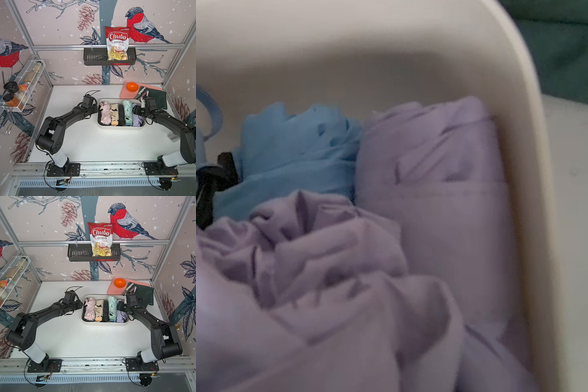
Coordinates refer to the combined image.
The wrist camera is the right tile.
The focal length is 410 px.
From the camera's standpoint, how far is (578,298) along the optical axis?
170 millimetres

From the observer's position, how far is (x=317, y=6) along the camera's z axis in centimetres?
12.7

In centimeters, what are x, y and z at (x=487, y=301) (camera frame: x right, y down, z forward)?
(2.0, 2.2, 10.3)

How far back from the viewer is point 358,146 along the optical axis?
0.132m

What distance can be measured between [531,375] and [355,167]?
0.213 ft

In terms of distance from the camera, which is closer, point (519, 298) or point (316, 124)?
point (519, 298)

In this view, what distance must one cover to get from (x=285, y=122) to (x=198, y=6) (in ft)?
0.149

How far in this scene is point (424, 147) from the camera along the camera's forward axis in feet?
0.358

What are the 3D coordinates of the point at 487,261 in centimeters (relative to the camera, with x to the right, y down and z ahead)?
(2.0, 1.4, 10.5)

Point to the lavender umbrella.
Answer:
[272,345]

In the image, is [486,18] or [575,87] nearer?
[486,18]

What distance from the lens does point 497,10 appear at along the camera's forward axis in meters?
0.107

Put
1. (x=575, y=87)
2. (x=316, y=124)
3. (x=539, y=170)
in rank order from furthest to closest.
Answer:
(x=575, y=87) → (x=316, y=124) → (x=539, y=170)

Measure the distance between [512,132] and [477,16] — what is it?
3.0 centimetres

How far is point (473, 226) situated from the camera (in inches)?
4.14

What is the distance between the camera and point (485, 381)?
96mm

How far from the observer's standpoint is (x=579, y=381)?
167 millimetres

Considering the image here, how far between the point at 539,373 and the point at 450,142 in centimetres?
5.2
